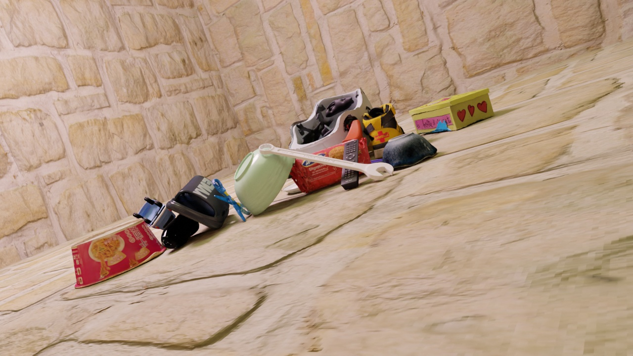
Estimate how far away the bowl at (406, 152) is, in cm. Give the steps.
Edge pixels: (382, 161), (431, 143)
Physical span parallel to the image plane ≈ 9.9 cm
Apparent span = √((431 - 382)² + (161 - 143)²) = 52 px
Focal length ≈ 450 px
Depth = focal length × physical span / apparent span = 450 × 9.9 / 52 = 85.7 cm
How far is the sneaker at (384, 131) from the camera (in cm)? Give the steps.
Edge pixels: (364, 113), (382, 158)
Physical span parallel to the image plane ≈ 12.5 cm
Apparent span = √((382 - 364)² + (158 - 113)²) = 48 px
Depth = focal length × physical span / apparent span = 450 × 12.5 / 48 = 117.2 cm
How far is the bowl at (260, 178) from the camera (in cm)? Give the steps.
Edge pixels: (285, 156), (253, 214)
Physical span parallel to the image plane ≈ 13.7 cm
Apparent span = √((285 - 253)² + (214 - 156)²) = 66 px
Depth = focal length × physical span / apparent span = 450 × 13.7 / 66 = 93.4 cm
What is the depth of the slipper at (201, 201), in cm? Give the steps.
Edge pixels: (176, 193), (227, 216)
Physical span parallel to the image plane ≈ 11.9 cm
Apparent span = √((227 - 176)² + (216 - 193)²) = 56 px
Depth = focal length × physical span / apparent span = 450 × 11.9 / 56 = 95.6 cm
